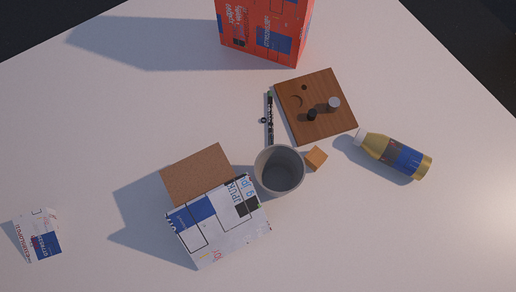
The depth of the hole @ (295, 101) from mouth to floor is 0.4 cm.
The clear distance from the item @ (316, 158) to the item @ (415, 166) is 4.9 cm.
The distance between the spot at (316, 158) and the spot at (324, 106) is 10.6 cm.
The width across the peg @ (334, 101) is 2.0 cm.
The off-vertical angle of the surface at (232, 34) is 0°.
